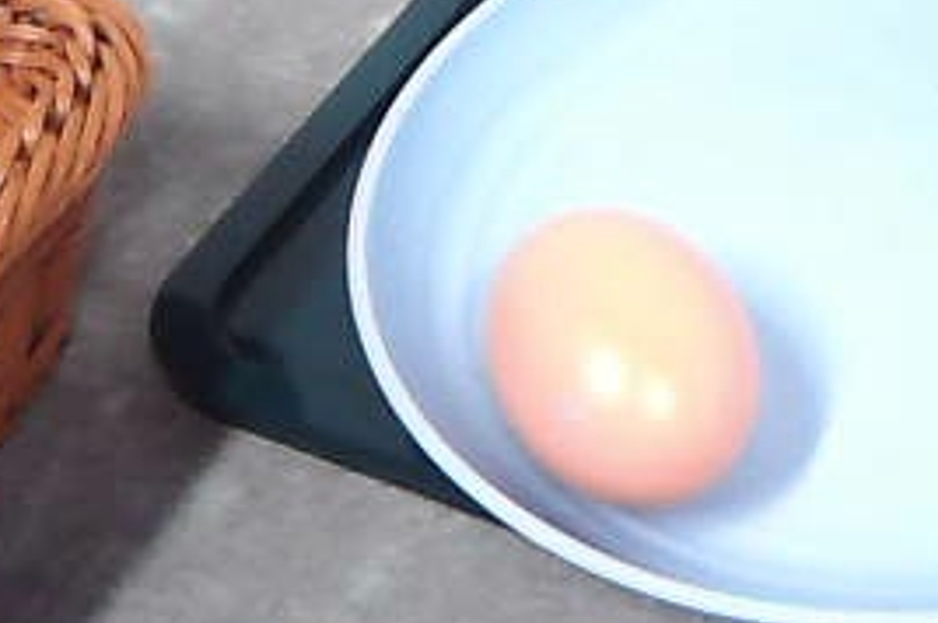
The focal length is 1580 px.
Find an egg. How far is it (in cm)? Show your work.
Location: (624, 351)
Edges: (624, 211), (624, 502)
Size in the image = 502 − 211 = 291 px
Real size ≈ 4.9 cm
Depth = focal length × real size / size in the image = 1580 × 4.9 / 291 = 26.6 cm
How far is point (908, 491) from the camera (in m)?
0.271
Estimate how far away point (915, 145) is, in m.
0.319
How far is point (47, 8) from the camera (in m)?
0.285
